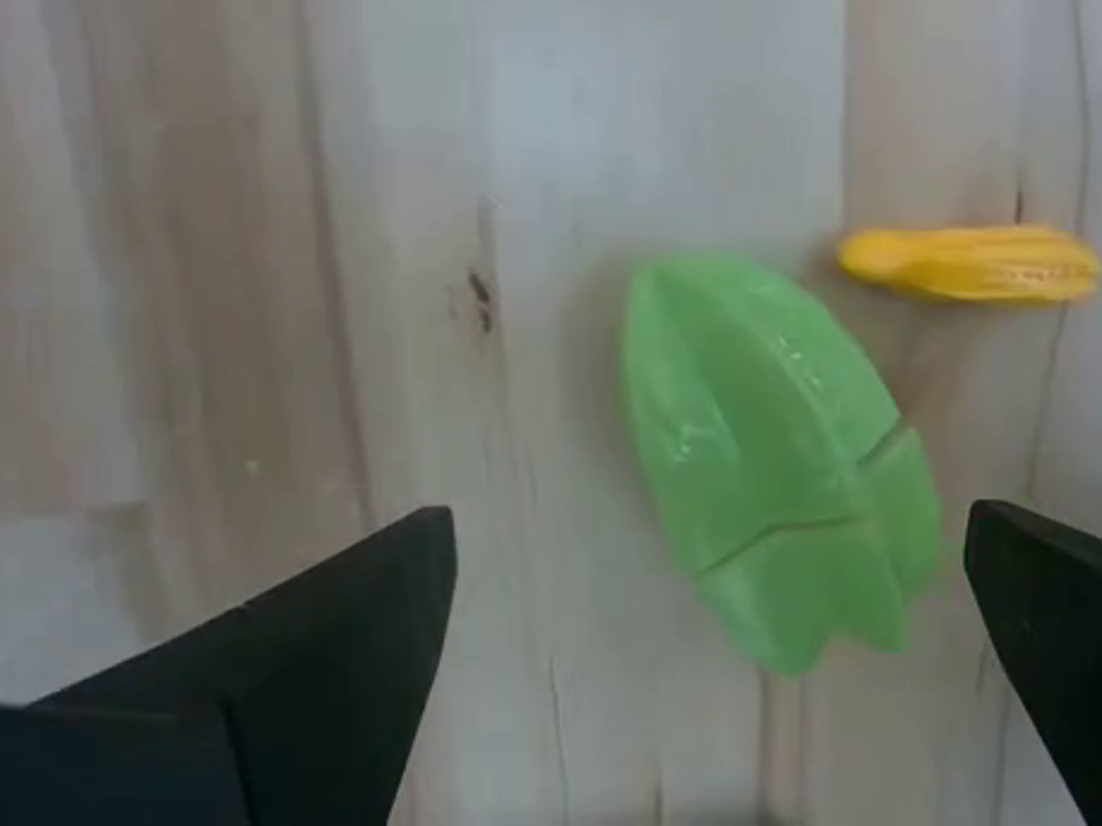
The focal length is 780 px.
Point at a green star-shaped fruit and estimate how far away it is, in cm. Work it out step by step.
Position in the image: (781, 452)
Edge pixels: (707, 252), (846, 634)
Span in the image = sqrt((846 - 707)^2 + (634 - 252)^2) = 407 px
Physical span: about 7.0 cm
Distance = focal length * physical span / span in the image = 780 * 7.0 / 407 = 13.4 cm
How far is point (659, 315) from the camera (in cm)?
12.7
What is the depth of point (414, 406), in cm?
13.8
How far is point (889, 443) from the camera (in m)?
0.14
